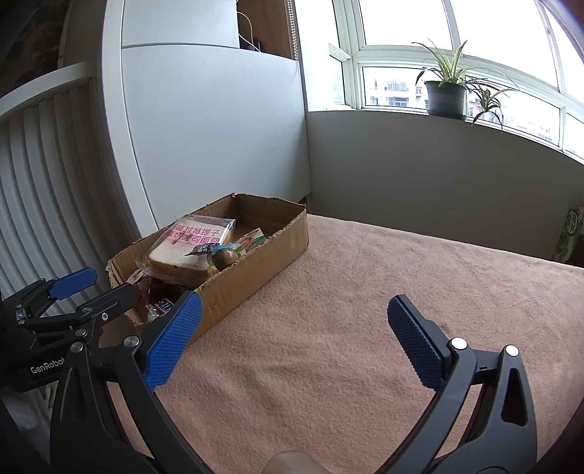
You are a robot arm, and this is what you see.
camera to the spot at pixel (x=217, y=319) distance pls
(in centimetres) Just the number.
21.9

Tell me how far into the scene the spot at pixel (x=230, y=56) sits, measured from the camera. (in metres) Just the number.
0.399

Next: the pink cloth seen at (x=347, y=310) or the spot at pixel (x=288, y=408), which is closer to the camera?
spot at pixel (x=288, y=408)

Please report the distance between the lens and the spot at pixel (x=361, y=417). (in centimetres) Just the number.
12.2

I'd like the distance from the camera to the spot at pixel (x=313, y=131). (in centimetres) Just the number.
76.4

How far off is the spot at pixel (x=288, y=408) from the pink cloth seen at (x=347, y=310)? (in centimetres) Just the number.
12.1

